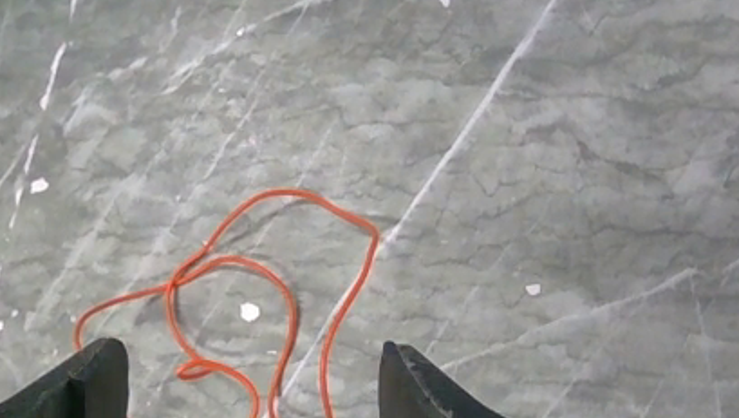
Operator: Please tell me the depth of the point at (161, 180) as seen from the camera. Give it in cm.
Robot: 30.2
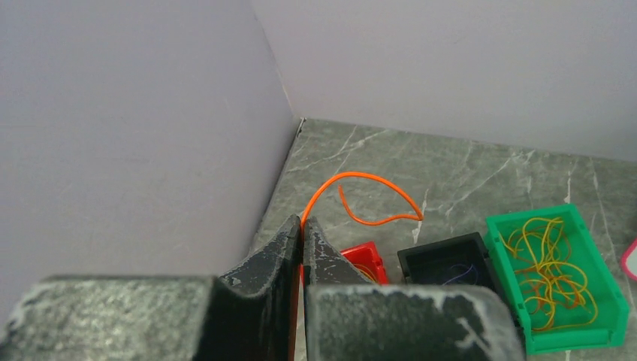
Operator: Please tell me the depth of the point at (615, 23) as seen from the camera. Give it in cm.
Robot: 37.6
